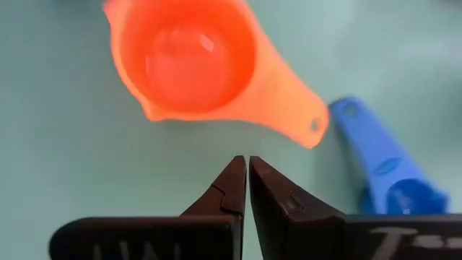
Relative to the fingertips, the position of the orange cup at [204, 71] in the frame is higher.
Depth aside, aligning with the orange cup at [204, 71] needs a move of 2.8 centimetres left and 3.6 centimetres up.
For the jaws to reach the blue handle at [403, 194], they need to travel 13.8 centimetres right, 6.6 centimetres down and 7.0 centimetres forward.
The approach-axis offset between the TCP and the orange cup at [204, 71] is 7.1 centimetres.
